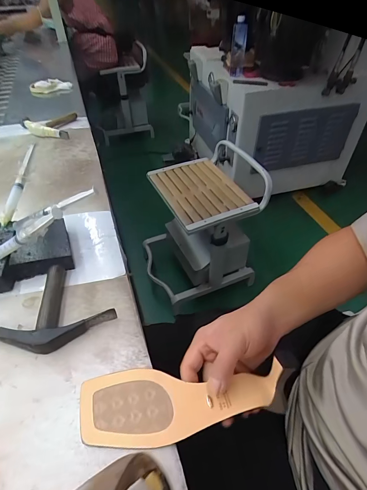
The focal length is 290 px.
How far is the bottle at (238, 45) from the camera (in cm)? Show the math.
Edges: (242, 15), (235, 76)
True size ≈ 28.1 cm
Apparent size = √((242 − 235)² + (76 − 15)²) = 61 px
Distance from the camera = focal length × true size / apparent size = 290 × 28.1 / 61 = 133.6 cm
